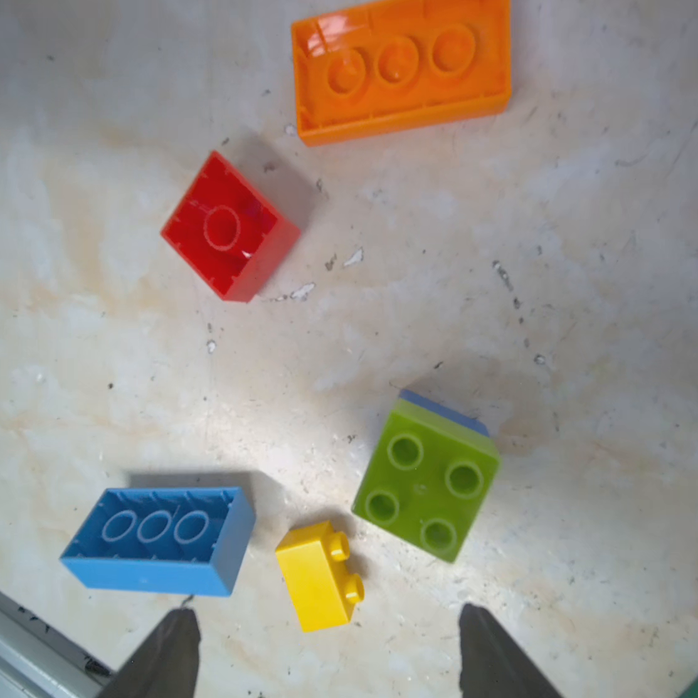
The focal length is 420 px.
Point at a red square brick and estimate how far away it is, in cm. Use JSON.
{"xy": [231, 226], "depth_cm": 14.0}
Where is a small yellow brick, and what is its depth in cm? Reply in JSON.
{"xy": [321, 576], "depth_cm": 15.1}
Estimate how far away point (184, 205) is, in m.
0.138
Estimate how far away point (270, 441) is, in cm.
16.6
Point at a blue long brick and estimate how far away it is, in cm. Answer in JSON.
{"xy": [158, 538], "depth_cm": 15.4}
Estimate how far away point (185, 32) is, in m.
0.154
